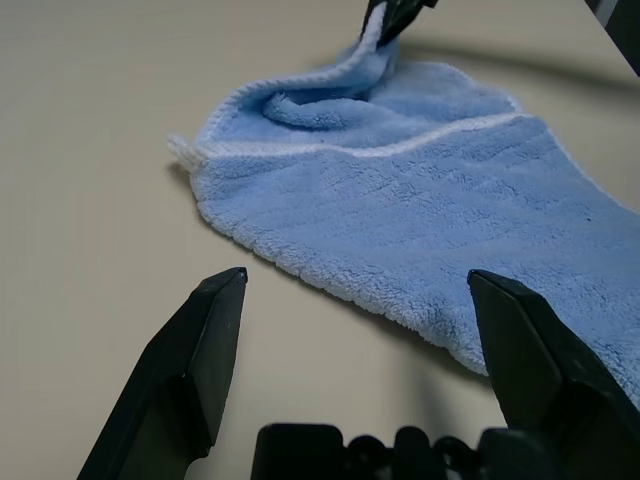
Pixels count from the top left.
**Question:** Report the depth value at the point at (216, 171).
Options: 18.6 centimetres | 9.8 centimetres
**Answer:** 18.6 centimetres

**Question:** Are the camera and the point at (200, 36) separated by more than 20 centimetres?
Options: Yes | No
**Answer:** Yes

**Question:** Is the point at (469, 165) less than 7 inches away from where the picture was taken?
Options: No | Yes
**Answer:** No

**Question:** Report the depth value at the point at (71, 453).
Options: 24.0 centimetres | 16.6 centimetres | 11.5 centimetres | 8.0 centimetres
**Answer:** 11.5 centimetres

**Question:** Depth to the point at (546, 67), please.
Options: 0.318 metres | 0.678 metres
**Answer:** 0.318 metres

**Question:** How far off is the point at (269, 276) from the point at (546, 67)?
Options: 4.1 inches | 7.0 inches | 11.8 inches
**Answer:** 11.8 inches

